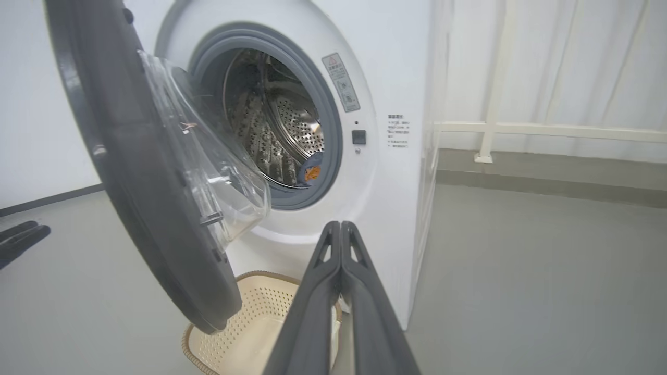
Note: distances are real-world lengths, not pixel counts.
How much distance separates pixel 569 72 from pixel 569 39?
111 mm

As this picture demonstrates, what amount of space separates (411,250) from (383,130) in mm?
205

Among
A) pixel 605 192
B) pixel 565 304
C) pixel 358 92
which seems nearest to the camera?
pixel 358 92

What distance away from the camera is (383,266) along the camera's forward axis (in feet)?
1.523

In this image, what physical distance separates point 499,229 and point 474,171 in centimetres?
28.9

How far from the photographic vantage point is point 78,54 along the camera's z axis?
0.466 ft

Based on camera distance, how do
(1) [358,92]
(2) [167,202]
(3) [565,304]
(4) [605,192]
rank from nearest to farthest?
(2) [167,202] → (1) [358,92] → (3) [565,304] → (4) [605,192]

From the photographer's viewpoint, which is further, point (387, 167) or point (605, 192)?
point (605, 192)

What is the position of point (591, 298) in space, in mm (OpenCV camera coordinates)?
(588, 255, 553)

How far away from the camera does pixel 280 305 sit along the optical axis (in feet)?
1.954

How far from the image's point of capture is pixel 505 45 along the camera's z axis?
860 millimetres

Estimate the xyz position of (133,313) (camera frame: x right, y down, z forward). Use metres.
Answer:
(-0.532, 0.341, 0.667)

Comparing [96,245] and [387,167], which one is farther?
[96,245]

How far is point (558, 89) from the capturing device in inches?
34.97

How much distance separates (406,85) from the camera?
12.23 inches

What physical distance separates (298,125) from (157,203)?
0.596 metres

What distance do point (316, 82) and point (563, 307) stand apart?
0.702m

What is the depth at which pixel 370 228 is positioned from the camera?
43.6cm

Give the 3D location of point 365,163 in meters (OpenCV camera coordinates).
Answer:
(0.051, -0.036, 0.399)

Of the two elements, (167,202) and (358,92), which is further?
(358,92)

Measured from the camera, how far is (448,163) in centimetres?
108.8

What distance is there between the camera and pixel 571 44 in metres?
0.818

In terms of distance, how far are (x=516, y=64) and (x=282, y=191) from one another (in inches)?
38.08
